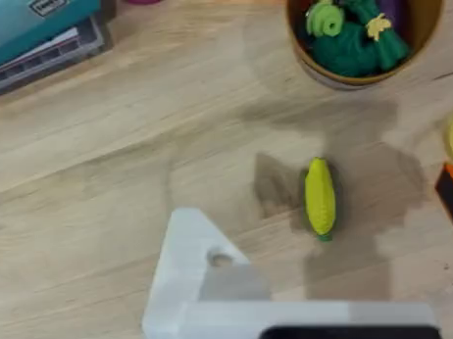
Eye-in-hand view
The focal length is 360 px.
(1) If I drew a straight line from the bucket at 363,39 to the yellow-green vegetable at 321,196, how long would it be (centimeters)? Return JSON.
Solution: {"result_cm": 17.2}
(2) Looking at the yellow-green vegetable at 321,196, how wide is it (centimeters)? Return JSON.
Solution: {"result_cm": 3.3}
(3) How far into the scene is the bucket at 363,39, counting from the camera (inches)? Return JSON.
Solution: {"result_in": 14.6}
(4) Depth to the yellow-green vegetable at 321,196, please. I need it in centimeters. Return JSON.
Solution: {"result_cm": 40.2}
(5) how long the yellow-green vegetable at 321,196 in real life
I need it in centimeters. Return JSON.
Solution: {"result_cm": 9.6}
